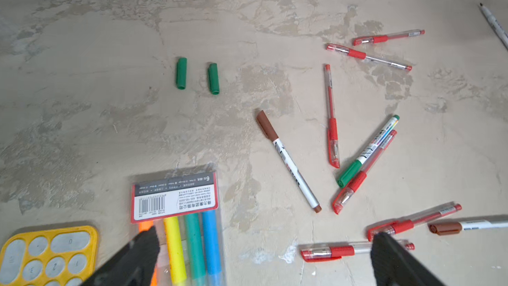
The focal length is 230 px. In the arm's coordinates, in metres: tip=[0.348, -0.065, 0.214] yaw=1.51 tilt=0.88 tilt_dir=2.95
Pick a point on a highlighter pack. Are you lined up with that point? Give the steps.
Highlighter pack: pixel (175, 203)
Spot straight below the gripper: (241, 227)
Gap right in the picture: about -0.076 m
Gap up in the picture: about 0.023 m
Picture right, in the arm's axes = (cos(yaw), sin(yaw)) = (cos(1.51), sin(1.51)) = (0.061, 0.998)
Picture up, in the arm's axes = (-sin(yaw), cos(yaw)) = (-0.998, 0.061)
Move = gap right * picture right + gap up * picture up = -0.076 * (0.061, 0.998) + 0.023 * (-0.998, 0.061) = (-0.028, -0.074) m
New position = tip + move = (0.348, -0.065) + (-0.028, -0.074) = (0.320, -0.139) m
Length of the move = sqrt((-0.028)^2 + (-0.074)^2) = 0.079 m
Lined up (within 0.02 m)? 0.079 >= 0.02, so no
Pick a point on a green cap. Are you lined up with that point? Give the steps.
Green cap: pixel (356, 165)
Spot straight below the gripper: (241, 227)
Gap right in the picture: about 0.151 m
Gap up in the picture: about 0.070 m
Picture right, in the arm's axes = (cos(yaw), sin(yaw)) = (cos(1.51), sin(1.51)) = (0.061, 0.998)
Picture up, in the arm's axes = (-sin(yaw), cos(yaw)) = (-0.998, 0.061)
Move = gap right * picture right + gap up * picture up = 0.151 * (0.061, 0.998) + 0.070 * (-0.998, 0.061) = (-0.061, 0.155) m
New position = tip + move = (0.348, -0.065) + (-0.061, 0.155) = (0.287, 0.090) m
Length of the move = sqrt((-0.061)^2 + 0.155^2) = 0.167 m
Lined up (within 0.02 m)? 0.167 >= 0.02, so no
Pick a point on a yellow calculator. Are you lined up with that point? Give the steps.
Yellow calculator: pixel (46, 261)
Spot straight below the gripper: (241, 227)
Gap right in the picture: about -0.192 m
Gap up in the picture: about -0.027 m
Picture right, in the arm's axes = (cos(yaw), sin(yaw)) = (cos(1.51), sin(1.51)) = (0.061, 0.998)
Picture up, in the arm's axes = (-sin(yaw), cos(yaw)) = (-0.998, 0.061)
Move = gap right * picture right + gap up * picture up = -0.192 * (0.061, 0.998) + (-0.027) * (-0.998, 0.061) = (0.015, -0.193) m
New position = tip + move = (0.348, -0.065) + (0.015, -0.193) = (0.363, -0.258) m
Length of the move = sqrt(0.015^2 + (-0.193)^2) = 0.194 m
Lined up (within 0.02 m)? 0.194 >= 0.02, so no
